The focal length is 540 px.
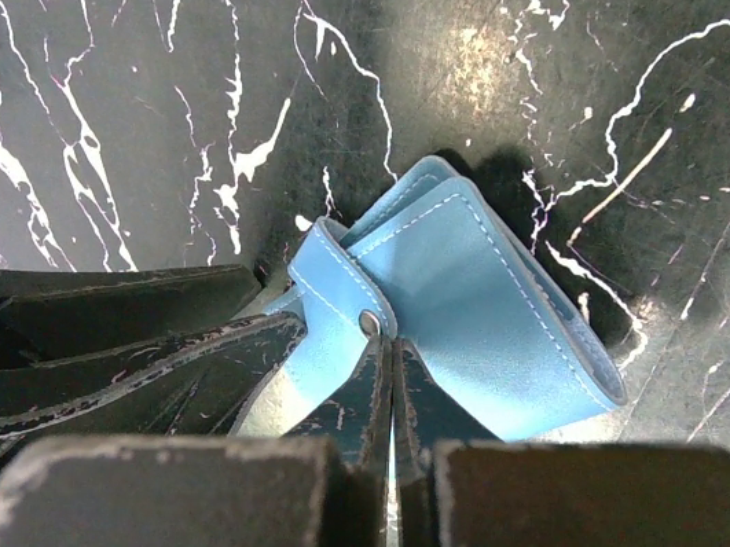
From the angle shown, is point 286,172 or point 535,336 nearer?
point 535,336

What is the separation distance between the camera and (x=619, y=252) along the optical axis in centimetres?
13.0

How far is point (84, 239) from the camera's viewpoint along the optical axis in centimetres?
24.5

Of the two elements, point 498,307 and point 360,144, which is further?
point 360,144

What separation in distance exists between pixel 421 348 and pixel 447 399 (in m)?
0.046

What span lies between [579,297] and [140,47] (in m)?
0.156

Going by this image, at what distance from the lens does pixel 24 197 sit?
0.831 ft

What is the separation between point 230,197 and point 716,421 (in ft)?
0.536

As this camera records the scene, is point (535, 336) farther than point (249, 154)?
No

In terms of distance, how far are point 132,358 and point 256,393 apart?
4.5 cm

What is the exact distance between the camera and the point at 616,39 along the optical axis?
111 millimetres

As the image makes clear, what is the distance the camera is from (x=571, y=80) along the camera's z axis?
11.9 cm

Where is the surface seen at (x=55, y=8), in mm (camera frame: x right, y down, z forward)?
(-104, -90, 189)

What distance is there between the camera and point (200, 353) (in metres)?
0.148

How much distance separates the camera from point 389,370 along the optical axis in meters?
0.119

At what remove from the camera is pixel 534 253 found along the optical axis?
14.2cm

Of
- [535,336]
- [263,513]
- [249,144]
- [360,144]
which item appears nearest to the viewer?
[263,513]

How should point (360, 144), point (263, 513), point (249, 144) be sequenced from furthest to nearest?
point (249, 144) → point (360, 144) → point (263, 513)

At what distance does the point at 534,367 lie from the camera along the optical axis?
0.421 ft

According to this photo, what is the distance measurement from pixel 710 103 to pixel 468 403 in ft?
0.298

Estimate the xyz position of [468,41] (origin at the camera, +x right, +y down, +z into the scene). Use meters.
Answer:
(0.024, -0.055, 0.126)

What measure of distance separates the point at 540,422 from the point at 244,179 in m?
0.119

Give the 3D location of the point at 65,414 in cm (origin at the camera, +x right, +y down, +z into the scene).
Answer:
(-6.4, 3.0, 11.8)
